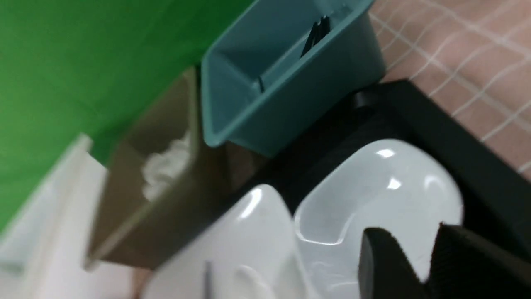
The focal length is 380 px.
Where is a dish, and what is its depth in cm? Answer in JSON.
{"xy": [390, 190], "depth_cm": 31.4}
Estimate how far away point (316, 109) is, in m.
0.42
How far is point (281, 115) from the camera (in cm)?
40.1
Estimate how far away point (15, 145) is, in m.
0.67
